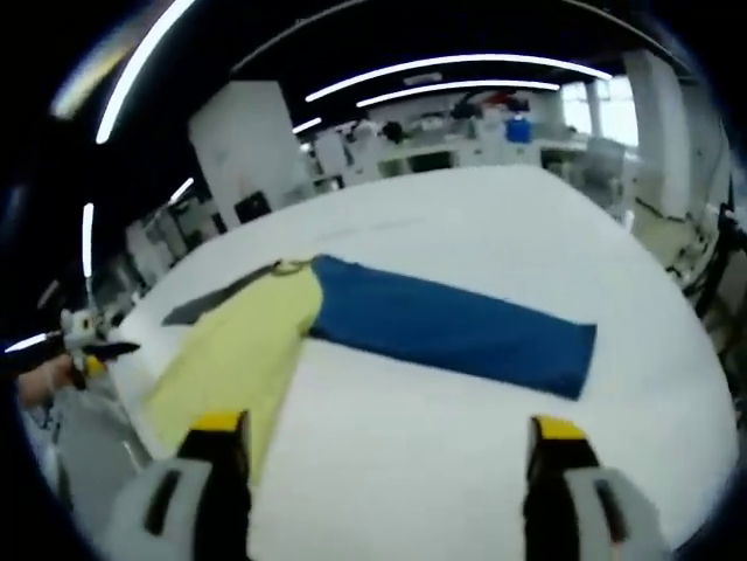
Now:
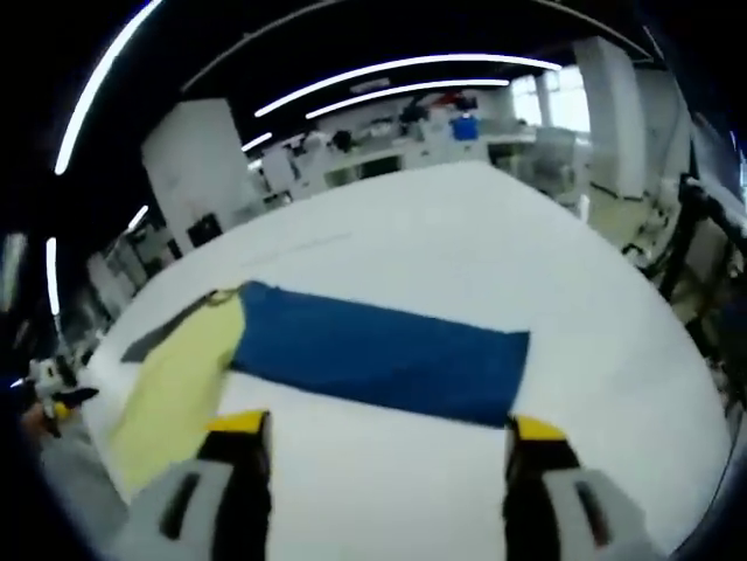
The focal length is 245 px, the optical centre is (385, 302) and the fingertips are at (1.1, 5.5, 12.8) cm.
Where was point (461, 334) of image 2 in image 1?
[535, 321]
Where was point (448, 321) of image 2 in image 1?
[523, 308]
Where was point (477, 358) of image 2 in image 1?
[551, 342]
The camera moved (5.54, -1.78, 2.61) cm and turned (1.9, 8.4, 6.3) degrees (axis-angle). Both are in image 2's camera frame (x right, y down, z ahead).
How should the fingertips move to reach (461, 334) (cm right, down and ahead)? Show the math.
In image 1: (535, 321)
Lens distortion: too large to triangulate
Depth by eye ≈ 20.6 cm
Right of the camera ≈ 6.7 cm
Down from the camera ≈ 2.8 cm
From the fingertips = (right, down, depth) - fingertips = (6.7, 2.8, 20.6) - (1.1, 5.5, 12.8) = (5.6, -2.7, 7.8) cm
Would the fingertips close on that exact spot? no
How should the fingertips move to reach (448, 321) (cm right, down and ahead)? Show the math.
In image 1: (523, 308)
Lens distortion: too large to triangulate
Depth by eye ≈ 22.2 cm
Right of the camera ≈ 5.9 cm
Down from the camera ≈ 1.8 cm
From the fingertips = (right, down, depth) - fingertips = (5.9, 1.8, 22.2) - (1.1, 5.5, 12.8) = (4.8, -3.7, 9.4) cm
Would the fingertips close on that exact spot? no
